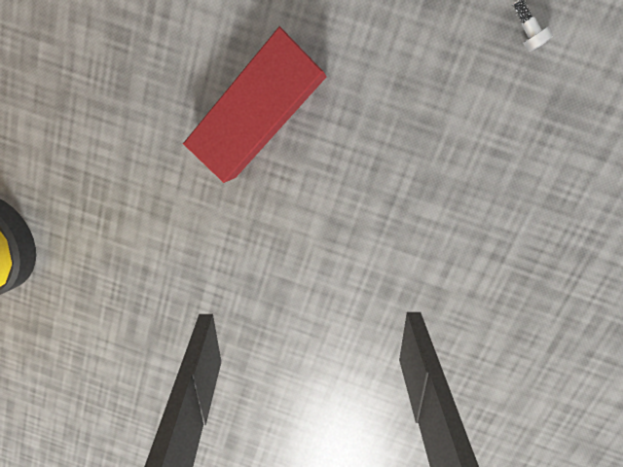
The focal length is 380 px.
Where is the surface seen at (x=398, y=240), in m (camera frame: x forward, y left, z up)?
(0.295, -0.067, -0.006)

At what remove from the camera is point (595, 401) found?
0.312m

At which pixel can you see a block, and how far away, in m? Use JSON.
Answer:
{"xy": [255, 106], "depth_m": 0.251}

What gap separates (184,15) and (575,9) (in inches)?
10.15

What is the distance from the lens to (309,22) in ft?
0.857

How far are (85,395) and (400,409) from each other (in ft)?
0.980

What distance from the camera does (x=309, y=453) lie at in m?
0.359

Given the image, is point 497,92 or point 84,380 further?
point 84,380

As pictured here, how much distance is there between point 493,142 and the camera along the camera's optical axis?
26.8cm

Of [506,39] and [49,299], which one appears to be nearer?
[506,39]

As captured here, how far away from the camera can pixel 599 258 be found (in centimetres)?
28.1

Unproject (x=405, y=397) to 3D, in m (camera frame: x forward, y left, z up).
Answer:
(0.331, -0.081, -0.142)

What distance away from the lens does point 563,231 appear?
27.9cm

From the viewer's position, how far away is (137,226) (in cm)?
31.6

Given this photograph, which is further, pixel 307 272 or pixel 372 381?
pixel 372 381

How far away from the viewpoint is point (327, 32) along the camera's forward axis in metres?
0.262

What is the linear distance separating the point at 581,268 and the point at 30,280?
1.494 ft

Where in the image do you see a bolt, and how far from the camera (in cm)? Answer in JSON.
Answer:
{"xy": [531, 27], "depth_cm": 23.8}

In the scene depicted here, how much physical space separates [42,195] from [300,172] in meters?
0.218
